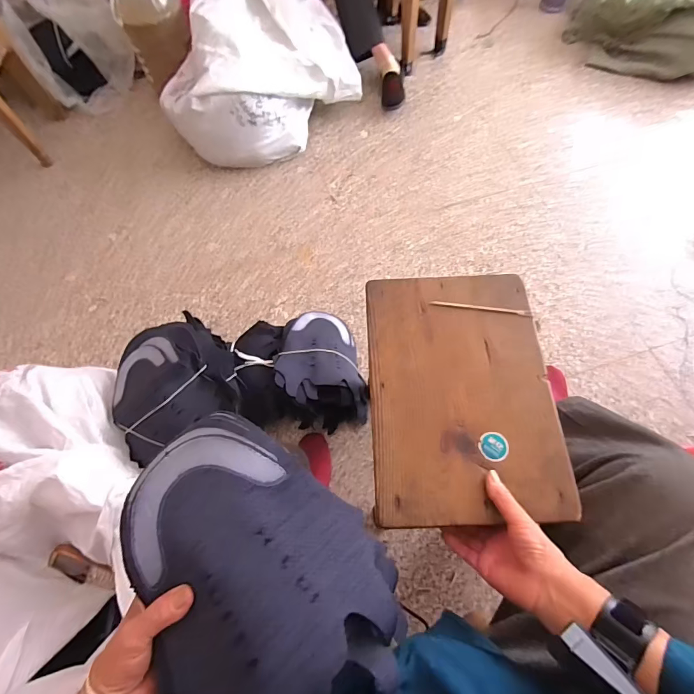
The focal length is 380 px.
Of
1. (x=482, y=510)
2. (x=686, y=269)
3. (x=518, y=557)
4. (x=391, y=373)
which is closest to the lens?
(x=518, y=557)

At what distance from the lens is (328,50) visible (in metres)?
1.24

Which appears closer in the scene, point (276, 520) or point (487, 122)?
point (276, 520)

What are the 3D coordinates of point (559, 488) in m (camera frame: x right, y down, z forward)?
(0.244, 0.162, 0.427)

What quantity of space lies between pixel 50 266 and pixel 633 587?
4.539 ft

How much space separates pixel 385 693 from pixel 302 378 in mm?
551

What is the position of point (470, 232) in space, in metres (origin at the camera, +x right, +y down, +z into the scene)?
(0.361, -0.330, 1.112)

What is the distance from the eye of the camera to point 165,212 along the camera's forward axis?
1.16 m

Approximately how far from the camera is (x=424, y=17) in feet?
5.05

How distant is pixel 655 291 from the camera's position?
99.2 cm

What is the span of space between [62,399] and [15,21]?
1.28m

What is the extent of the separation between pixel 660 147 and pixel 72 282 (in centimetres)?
184.3

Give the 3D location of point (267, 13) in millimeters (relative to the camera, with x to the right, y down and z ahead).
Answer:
(-239, -1008, 1190)

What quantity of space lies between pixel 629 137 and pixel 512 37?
628 mm

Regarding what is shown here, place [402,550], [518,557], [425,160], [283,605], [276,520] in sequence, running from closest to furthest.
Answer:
[283,605]
[276,520]
[518,557]
[402,550]
[425,160]

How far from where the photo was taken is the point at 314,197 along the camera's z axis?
1188mm

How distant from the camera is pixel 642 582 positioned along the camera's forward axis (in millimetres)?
369

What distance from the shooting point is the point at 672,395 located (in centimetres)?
87.6

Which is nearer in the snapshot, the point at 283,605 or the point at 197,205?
the point at 283,605

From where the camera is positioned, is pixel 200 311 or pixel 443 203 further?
pixel 443 203

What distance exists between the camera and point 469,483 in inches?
17.10

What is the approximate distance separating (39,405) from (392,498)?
0.61 m

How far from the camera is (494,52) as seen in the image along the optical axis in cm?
145.8
